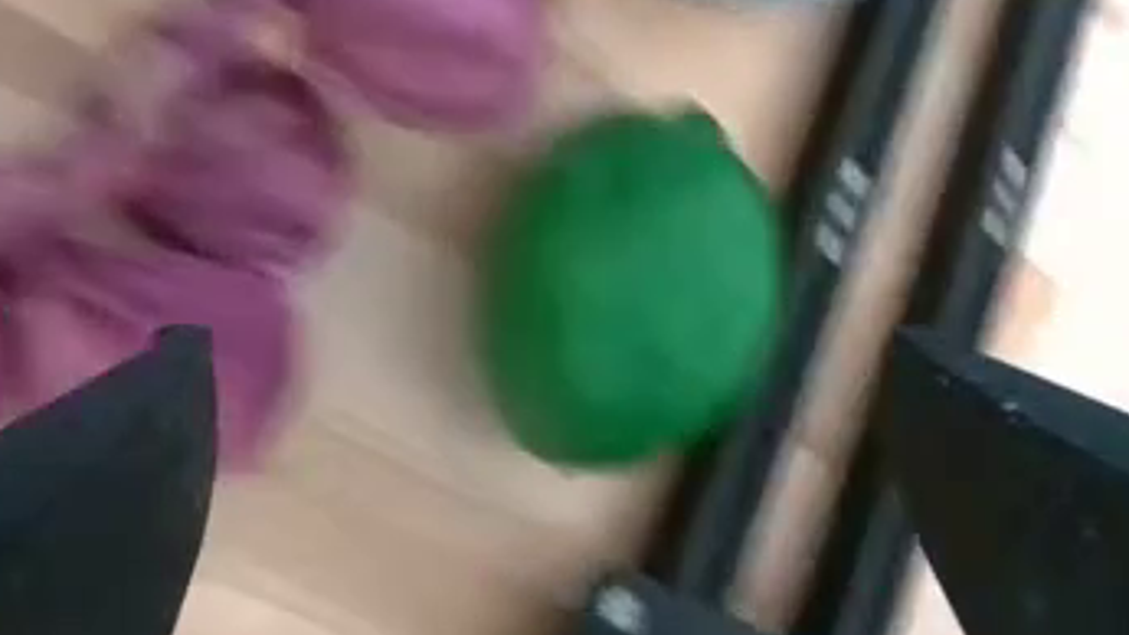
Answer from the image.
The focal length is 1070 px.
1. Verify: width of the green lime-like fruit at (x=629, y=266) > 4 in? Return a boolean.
false
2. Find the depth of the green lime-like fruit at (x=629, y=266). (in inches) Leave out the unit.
8.6
